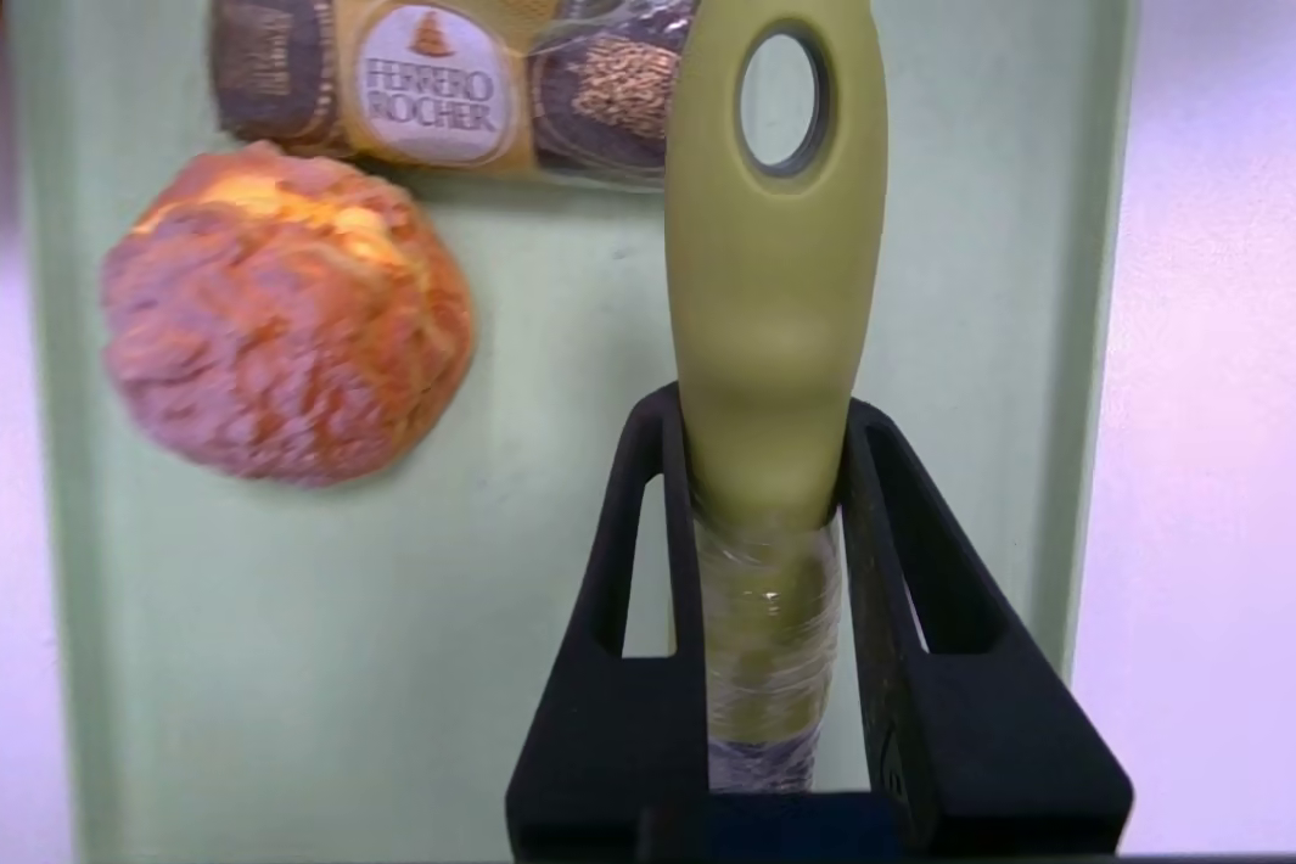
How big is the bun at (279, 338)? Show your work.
True span ~ 7.1 cm
Edges: (246, 477), (324, 158)
Span in the image = sqrt((324 - 246)**2 + (477 - 158)**2) = 328 px
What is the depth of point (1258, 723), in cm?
19.8
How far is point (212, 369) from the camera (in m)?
0.150
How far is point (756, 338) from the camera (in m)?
0.103
